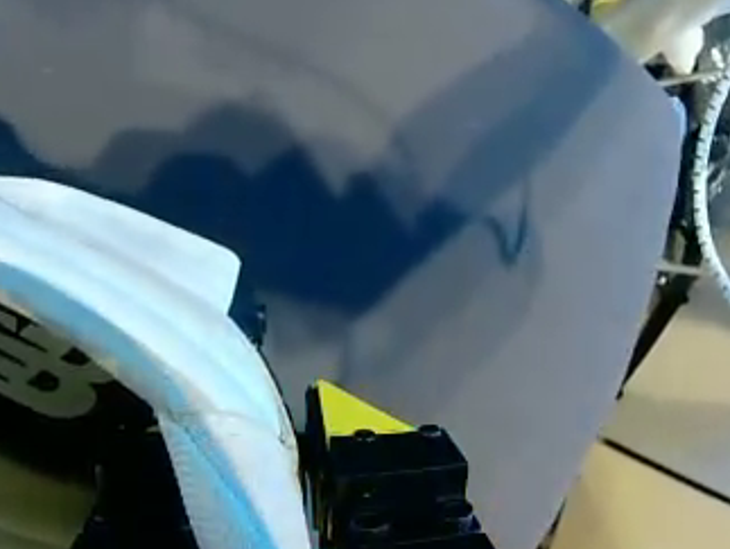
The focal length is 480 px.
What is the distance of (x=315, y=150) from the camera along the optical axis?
1.107 feet

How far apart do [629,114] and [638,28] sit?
1.171m

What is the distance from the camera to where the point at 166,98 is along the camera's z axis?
0.961ft

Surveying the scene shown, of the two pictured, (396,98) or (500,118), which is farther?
(500,118)

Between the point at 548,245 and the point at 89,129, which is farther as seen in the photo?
the point at 548,245

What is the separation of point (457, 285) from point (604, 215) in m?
0.199

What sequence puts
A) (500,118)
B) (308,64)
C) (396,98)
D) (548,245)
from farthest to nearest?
(548,245) → (500,118) → (396,98) → (308,64)

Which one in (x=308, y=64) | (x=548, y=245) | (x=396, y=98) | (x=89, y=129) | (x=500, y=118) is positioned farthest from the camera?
(x=548, y=245)

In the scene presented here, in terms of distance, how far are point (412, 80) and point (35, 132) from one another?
0.953ft

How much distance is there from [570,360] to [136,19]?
1.652 feet

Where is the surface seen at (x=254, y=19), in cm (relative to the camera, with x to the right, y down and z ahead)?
(-7.7, -18.6, 30.6)

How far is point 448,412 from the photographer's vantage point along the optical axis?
0.415 meters

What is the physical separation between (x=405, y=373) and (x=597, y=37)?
40.3cm

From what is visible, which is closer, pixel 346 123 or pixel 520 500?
pixel 346 123

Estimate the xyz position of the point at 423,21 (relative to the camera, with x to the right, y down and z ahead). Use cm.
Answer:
(5.5, -20.6, 35.6)

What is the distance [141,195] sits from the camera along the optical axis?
297mm

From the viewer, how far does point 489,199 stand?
40.0cm

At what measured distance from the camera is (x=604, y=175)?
455mm

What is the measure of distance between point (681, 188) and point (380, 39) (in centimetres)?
186.9

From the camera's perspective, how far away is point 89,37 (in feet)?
0.867

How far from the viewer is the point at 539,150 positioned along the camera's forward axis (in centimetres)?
41.5

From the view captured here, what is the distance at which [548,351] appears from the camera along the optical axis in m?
0.452

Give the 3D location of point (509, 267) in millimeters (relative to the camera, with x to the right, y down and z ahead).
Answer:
(130, -3, 417)
